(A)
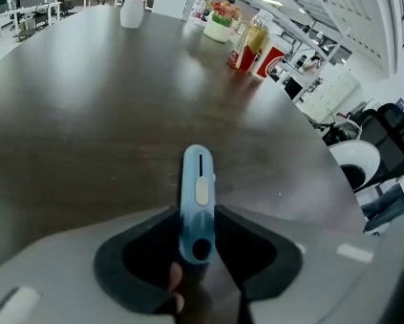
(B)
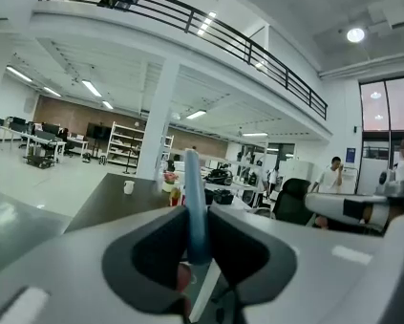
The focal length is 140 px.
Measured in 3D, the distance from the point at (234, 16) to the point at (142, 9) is 115.9 in.
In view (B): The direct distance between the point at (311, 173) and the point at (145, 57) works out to 225.0 in.
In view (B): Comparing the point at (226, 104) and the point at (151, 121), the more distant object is the point at (226, 104).
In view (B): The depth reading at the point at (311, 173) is 173.6 in.
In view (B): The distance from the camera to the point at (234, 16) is 114.3 in.
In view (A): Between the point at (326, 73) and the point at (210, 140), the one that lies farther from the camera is the point at (326, 73).
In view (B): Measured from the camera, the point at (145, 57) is 62.0 in away.
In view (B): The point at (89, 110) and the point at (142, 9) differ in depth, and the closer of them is the point at (142, 9).
